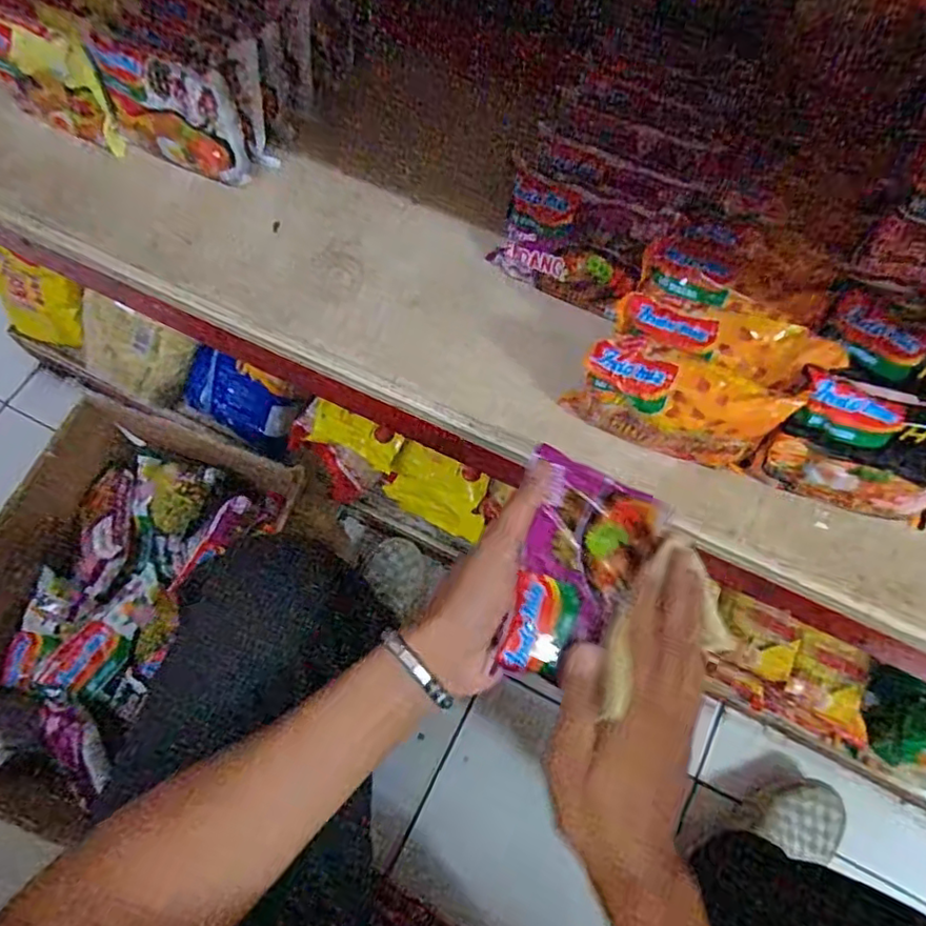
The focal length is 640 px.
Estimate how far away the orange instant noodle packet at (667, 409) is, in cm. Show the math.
Edges: (584, 360), (777, 428)
Physical span ≈ 14.2 cm
Span in pixels = √((777 - 584)² + (428 - 360)²) = 205 px
Depth = focal length × physical span / span in pixels = 640 × 14.2 / 205 = 44.3 cm
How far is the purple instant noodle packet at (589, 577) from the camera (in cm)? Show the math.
Edges: (592, 467), (554, 680)
Physical span ≈ 13.0 cm
Span in pixels = √((592 - 554)² + (680 - 467)²) = 216 px
Depth = focal length × physical span / span in pixels = 640 × 13.0 / 216 = 38.5 cm
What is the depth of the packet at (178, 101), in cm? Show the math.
Edges: (89, 38), (248, 179)
Physical span ≈ 19.0 cm
Span in pixels = √((248 - 89)² + (179 - 38)²) = 213 px
Depth = focal length × physical span / span in pixels = 640 × 19.0 / 213 = 57.1 cm
